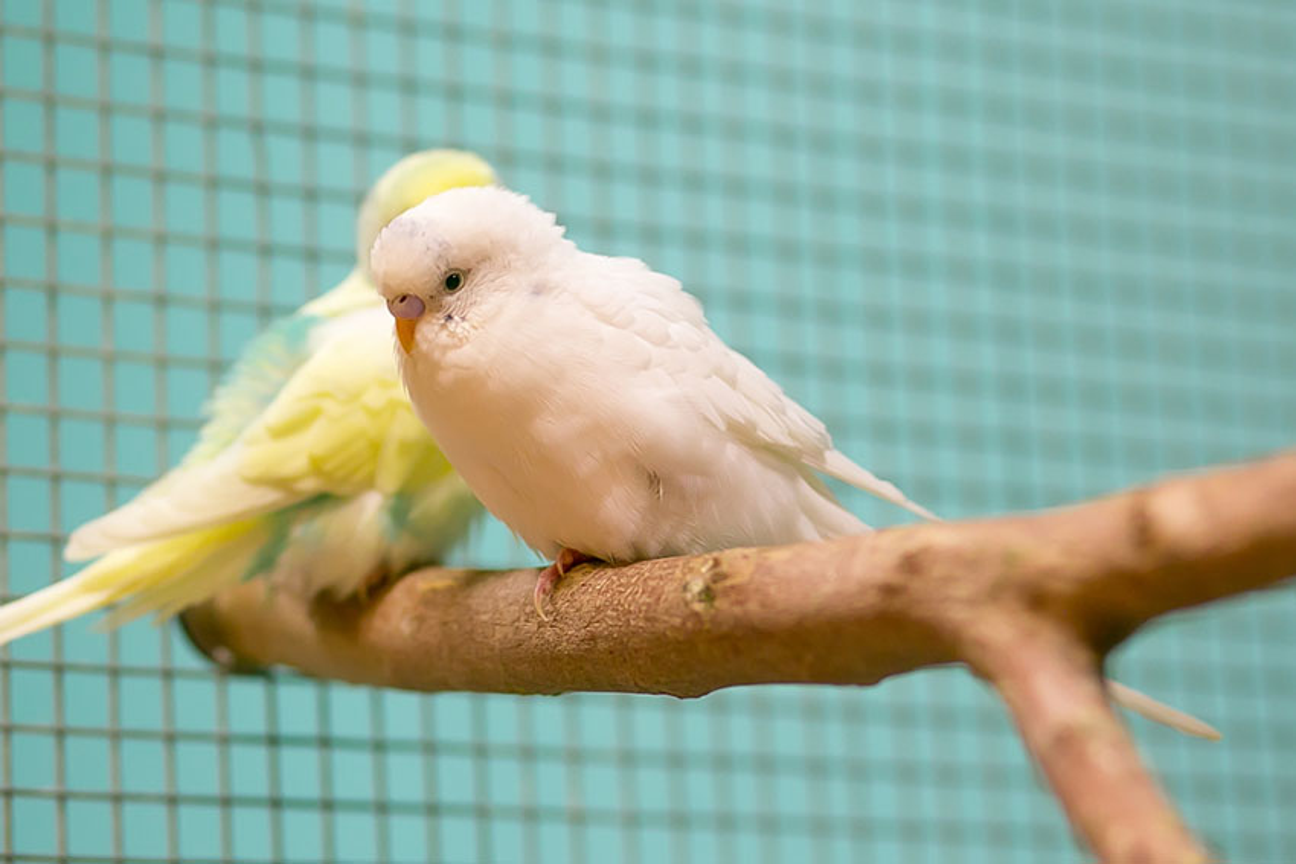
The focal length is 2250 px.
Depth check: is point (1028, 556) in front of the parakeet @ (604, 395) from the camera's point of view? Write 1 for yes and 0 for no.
1

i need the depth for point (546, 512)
approx. 38.6 cm

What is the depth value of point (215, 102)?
approx. 53.9 cm

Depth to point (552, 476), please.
approx. 38.0 cm

